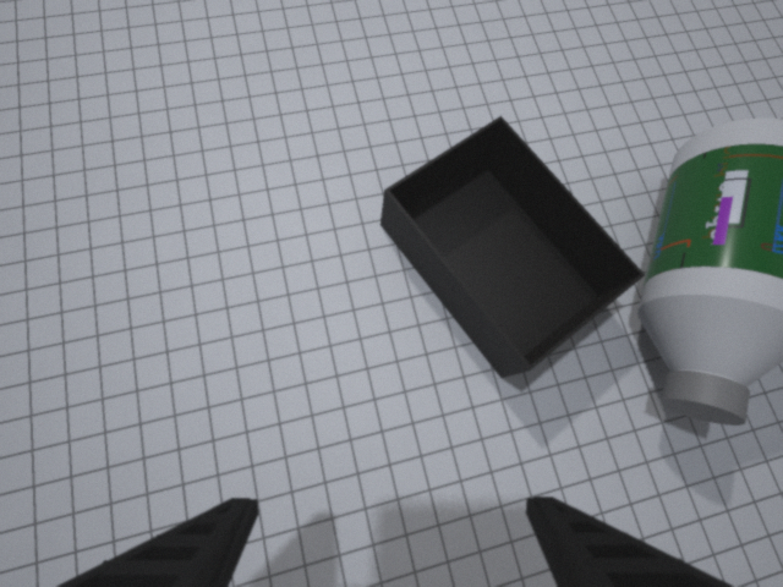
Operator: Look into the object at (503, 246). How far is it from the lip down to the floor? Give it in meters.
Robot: approximately 0.037 meters
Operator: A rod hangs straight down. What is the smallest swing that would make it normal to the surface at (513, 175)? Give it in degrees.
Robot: approximately 90 deg
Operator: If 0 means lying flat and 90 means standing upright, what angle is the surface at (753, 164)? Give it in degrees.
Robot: approximately 31 deg
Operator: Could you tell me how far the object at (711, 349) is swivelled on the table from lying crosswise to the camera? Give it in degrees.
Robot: approximately 68 deg
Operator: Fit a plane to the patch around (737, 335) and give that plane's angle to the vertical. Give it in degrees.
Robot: approximately 51 deg
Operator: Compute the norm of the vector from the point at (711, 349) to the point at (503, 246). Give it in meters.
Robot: approximately 0.103 meters
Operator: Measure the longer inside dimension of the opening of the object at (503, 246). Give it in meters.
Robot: approximately 0.099 meters
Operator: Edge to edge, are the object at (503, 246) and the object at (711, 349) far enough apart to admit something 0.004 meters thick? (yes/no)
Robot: yes
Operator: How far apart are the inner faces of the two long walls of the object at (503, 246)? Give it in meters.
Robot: approximately 0.069 meters
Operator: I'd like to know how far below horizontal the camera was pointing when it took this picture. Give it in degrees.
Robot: approximately 74 deg
